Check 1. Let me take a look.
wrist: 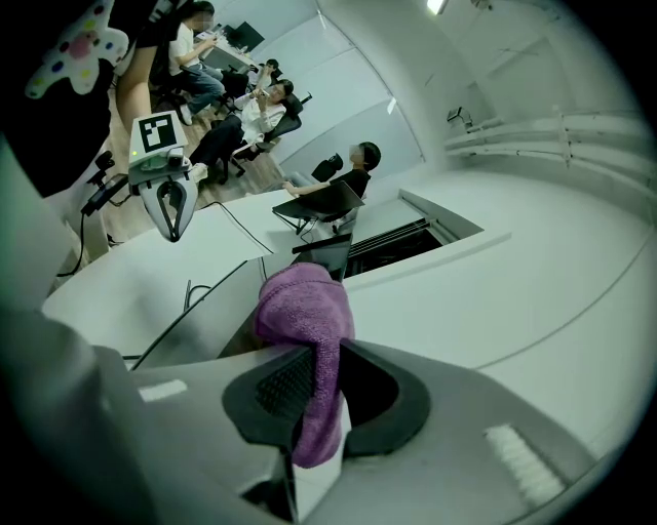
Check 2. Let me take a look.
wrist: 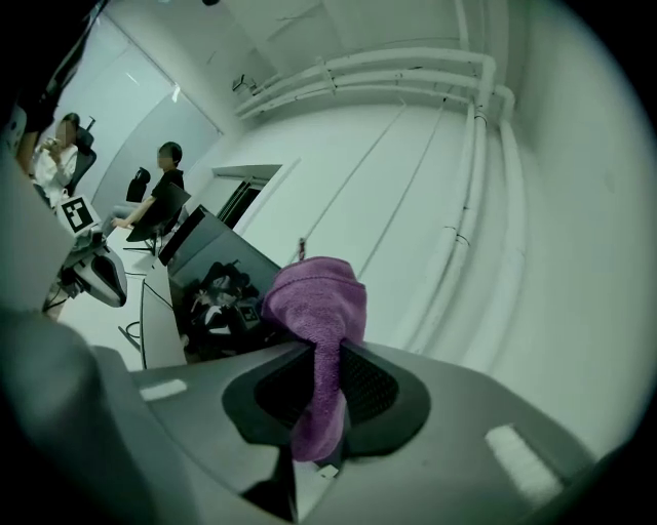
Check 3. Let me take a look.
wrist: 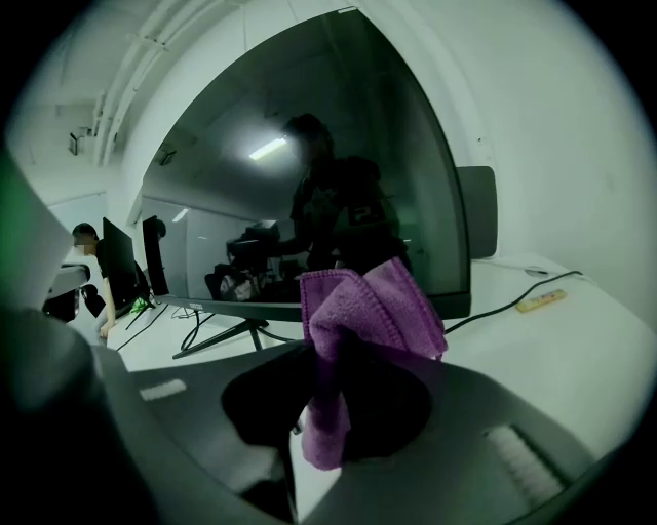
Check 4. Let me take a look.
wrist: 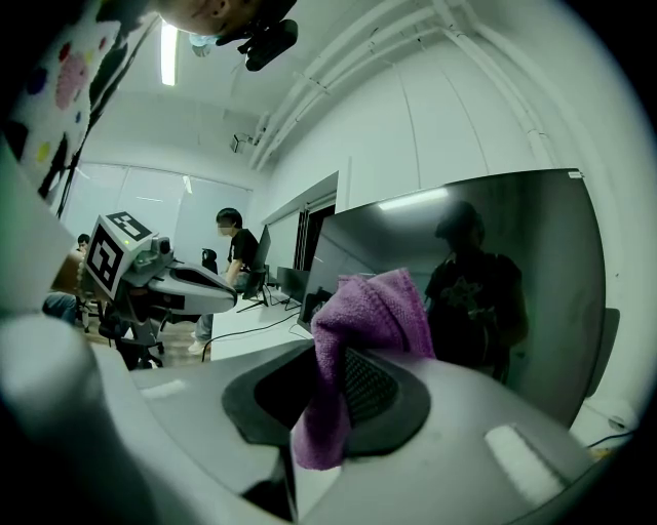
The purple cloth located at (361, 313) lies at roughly 0.3 ft from the camera.
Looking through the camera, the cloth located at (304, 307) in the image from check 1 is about 0.4 ft away.
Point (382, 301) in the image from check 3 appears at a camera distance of 0.3 ft.
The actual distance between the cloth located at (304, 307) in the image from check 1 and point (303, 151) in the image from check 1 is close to 10.6 ft.
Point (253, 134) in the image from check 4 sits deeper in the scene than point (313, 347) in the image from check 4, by 8.2 ft.
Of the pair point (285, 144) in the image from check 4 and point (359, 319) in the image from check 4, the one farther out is point (285, 144) in the image from check 4.
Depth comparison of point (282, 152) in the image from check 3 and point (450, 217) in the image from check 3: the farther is point (282, 152) in the image from check 3.
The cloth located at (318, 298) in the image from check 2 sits 0.4 ft from the camera.
